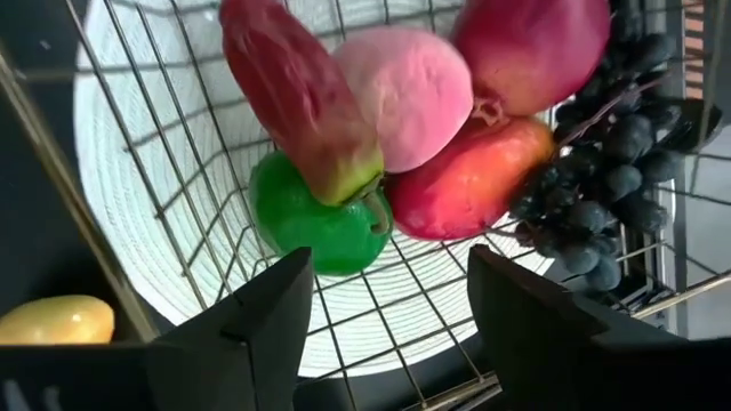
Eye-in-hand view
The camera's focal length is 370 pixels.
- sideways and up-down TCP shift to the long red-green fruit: left: 0.04 m and up: 0.04 m
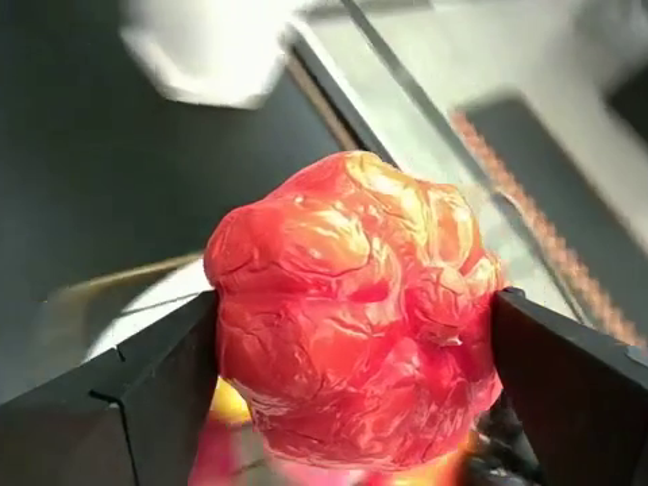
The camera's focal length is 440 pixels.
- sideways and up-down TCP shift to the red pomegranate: left: 0.00 m and up: 0.01 m
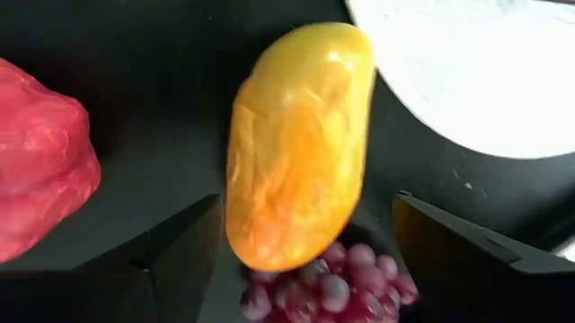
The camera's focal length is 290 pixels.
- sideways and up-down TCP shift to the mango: left: 0.00 m and up: 0.02 m
